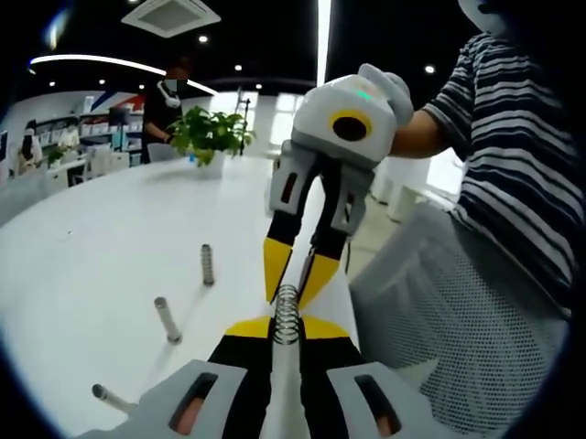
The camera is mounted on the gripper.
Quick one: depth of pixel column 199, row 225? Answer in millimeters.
375 millimeters
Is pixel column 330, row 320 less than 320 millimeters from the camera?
Yes
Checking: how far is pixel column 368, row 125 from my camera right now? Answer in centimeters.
10.8 centimeters
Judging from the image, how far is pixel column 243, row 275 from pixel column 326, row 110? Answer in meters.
0.231 meters
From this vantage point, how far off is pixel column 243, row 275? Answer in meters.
0.263 meters
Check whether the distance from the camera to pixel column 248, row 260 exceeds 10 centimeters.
Yes
